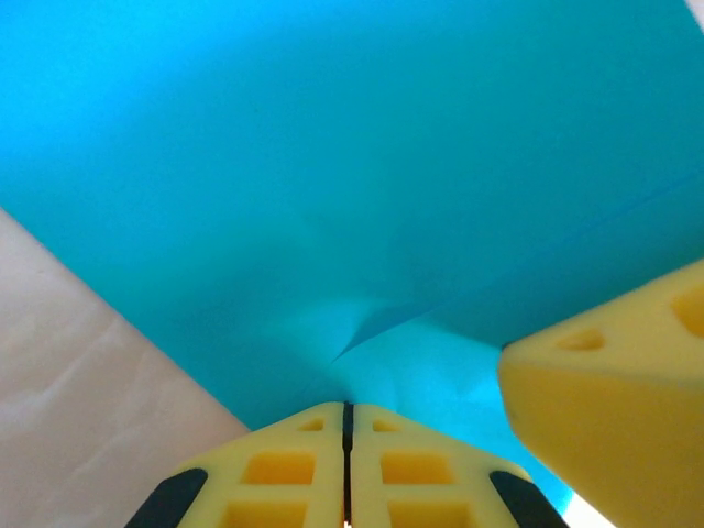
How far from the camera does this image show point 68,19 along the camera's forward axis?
65 mm

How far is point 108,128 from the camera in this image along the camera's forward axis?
6.9 centimetres

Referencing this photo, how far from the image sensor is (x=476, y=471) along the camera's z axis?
2.47 inches

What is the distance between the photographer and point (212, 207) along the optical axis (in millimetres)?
78

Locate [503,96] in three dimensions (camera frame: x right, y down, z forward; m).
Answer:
(0.036, -0.039, 0.099)

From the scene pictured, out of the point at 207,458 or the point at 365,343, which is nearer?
the point at 207,458

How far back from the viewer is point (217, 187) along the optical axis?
77 millimetres

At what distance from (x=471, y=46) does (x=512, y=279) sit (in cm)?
5.4

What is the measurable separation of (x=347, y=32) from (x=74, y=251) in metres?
0.064

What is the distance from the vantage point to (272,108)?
0.080m

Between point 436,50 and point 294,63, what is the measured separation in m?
0.032

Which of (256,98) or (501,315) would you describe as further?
(501,315)

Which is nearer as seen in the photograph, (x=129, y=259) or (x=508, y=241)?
(x=129, y=259)

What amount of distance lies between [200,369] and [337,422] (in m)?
0.027

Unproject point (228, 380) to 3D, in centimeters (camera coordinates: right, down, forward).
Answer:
(-2.2, 2.2, 8.3)

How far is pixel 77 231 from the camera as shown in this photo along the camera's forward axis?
0.070m

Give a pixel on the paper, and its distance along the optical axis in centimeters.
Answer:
(352, 165), 8.7 centimeters

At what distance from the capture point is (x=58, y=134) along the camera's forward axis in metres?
0.067
